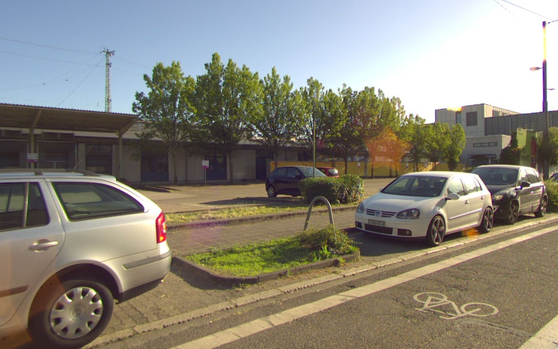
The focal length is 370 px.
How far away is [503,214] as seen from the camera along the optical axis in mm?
10566

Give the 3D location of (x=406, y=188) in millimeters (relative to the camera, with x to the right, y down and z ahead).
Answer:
(3220, 335, 9590)

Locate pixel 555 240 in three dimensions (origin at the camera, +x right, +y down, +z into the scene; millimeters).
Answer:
(5732, 1313, 8004)

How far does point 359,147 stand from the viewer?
4280 centimetres

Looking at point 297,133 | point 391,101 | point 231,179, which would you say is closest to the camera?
point 231,179

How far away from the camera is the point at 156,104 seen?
25397mm

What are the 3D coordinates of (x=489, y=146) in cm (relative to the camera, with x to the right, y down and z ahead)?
(3584, -460, 6493)

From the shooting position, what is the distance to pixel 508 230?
9549mm

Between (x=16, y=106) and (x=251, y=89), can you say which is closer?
(x=16, y=106)

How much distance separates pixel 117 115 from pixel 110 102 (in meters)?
50.2

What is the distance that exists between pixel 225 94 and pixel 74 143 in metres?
11.7

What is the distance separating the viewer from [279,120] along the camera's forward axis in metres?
31.6

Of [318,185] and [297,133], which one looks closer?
[318,185]

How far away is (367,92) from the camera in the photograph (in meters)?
39.4

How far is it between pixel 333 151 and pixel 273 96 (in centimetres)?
1113

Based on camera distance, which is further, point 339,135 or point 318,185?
point 339,135

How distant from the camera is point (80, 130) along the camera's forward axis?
28.2 meters

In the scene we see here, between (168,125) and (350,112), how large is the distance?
65.2ft

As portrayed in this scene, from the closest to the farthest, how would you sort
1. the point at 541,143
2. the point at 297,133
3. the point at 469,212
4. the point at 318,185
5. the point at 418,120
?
the point at 469,212, the point at 318,185, the point at 541,143, the point at 297,133, the point at 418,120

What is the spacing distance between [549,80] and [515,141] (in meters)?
5.71

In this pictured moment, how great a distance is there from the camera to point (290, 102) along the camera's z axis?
3189cm

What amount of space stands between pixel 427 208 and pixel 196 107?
2214 cm

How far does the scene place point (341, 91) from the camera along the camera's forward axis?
40.8 m
